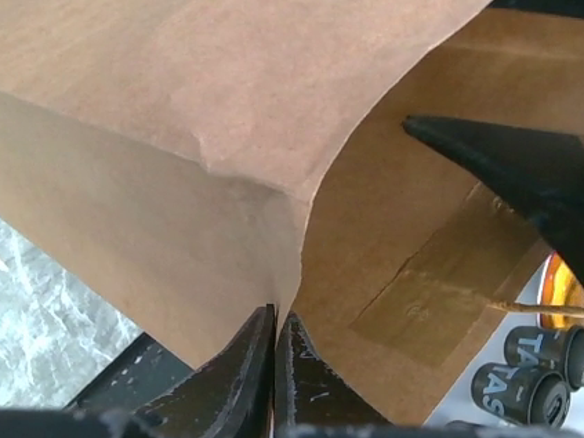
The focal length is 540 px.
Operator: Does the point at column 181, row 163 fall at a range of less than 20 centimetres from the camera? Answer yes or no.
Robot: Yes
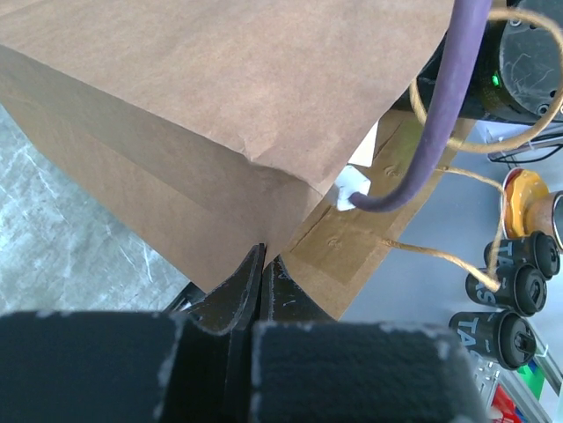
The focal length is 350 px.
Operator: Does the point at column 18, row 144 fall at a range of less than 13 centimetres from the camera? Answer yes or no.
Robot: No
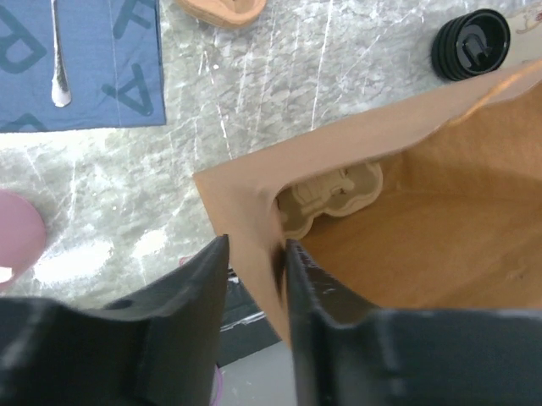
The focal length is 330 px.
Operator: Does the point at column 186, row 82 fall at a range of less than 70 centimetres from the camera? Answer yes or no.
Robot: Yes
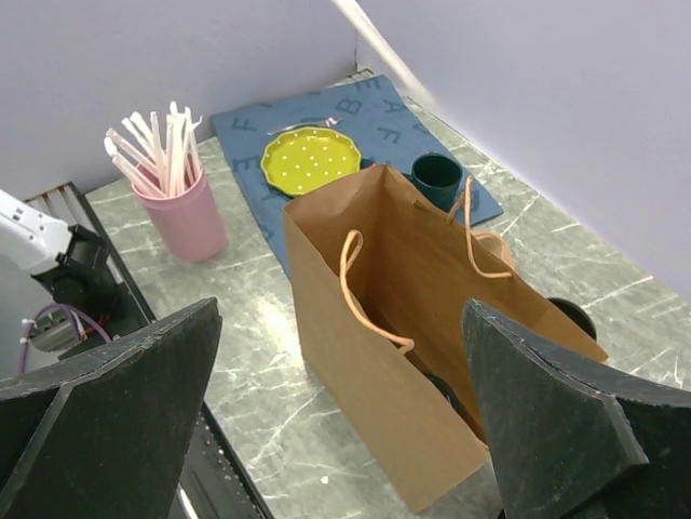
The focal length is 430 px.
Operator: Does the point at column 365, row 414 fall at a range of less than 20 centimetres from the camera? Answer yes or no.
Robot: No
